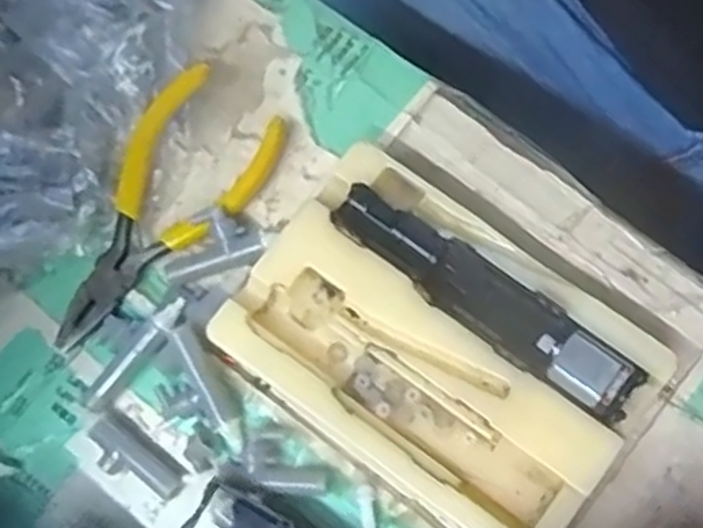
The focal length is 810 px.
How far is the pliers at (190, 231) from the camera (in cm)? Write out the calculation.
Edge pixels: (283, 118), (59, 348)
Actual size across the line of sight ≈ 11.9 cm
Apparent size = sqrt((283 - 59)^2 + (348 - 118)^2) = 321 px
Depth = focal length * actual size / apparent size = 810 * 11.9 / 321 = 30.0 cm
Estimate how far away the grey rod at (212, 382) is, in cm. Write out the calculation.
Edge pixels: (176, 325), (243, 452)
Actual size across the line of sight ≈ 5.1 cm
Apparent size = sqrt((243 - 176)^2 + (452 - 325)^2) = 144 px
Depth = focal length * actual size / apparent size = 810 * 5.1 / 144 = 28.7 cm
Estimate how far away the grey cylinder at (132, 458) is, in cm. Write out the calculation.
Edge pixels: (93, 424), (176, 495)
Actual size across the line of sight ≈ 3.8 cm
Apparent size = sqrt((176 - 93)^2 + (495 - 424)^2) = 109 px
Depth = focal length * actual size / apparent size = 810 * 3.8 / 109 = 28.2 cm
